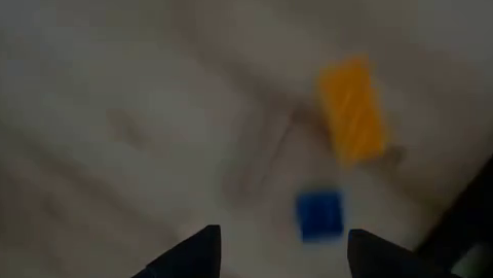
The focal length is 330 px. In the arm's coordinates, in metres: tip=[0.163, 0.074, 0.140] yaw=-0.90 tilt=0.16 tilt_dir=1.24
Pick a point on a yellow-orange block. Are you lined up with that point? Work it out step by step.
Yellow-orange block: pixel (357, 131)
Going straight down, the gripper lands at: (288, 162)
Offset right in the image ≈ 0.047 m
Offset up in the image ≈ 0.025 m
Image right, in the arm's axes = (cos(yaw), sin(yaw)) = (cos(-0.90), sin(-0.90)) = (0.622, -0.783)
Image up, in the arm's axes = (-sin(yaw), cos(yaw)) = (0.783, 0.622)
Move = offset right × image right + offset up × image up = 0.047 × (0.622, -0.783) + 0.025 × (0.783, 0.622) = (0.049, -0.021) m
Goal = tip + move = (0.163, 0.074) + (0.049, -0.021) = (0.212, 0.053) m
Length of the move = √(0.049² + (-0.021)²) = 0.053 m
Lined up (within 0.02 m)? 0.053 ≥ 0.02, so no
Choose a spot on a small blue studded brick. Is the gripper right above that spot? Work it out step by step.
Small blue studded brick: pixel (318, 208)
Going straight down, the gripper lands at: (288, 162)
Offset right in the image ≈ 0.023 m
Offset up in the image ≈ -0.030 m
Image right, in the arm's axes = (cos(yaw), sin(yaw)) = (cos(-0.90), sin(-0.90)) = (0.622, -0.783)
Image up, in the arm's axes = (-sin(yaw), cos(yaw)) = (0.783, 0.622)
Move = offset right × image right + offset up × image up = 0.023 × (0.622, -0.783) + (-0.030) × (0.783, 0.622) = (-0.009, -0.037) m
Goal = tip + move = (0.163, 0.074) + (-0.009, -0.037) = (0.154, 0.037) m
Length of the move = √((-0.009)² + (-0.037)²) = 0.038 m
Lined up (within 0.02 m)? 0.038 ≥ 0.02, so no
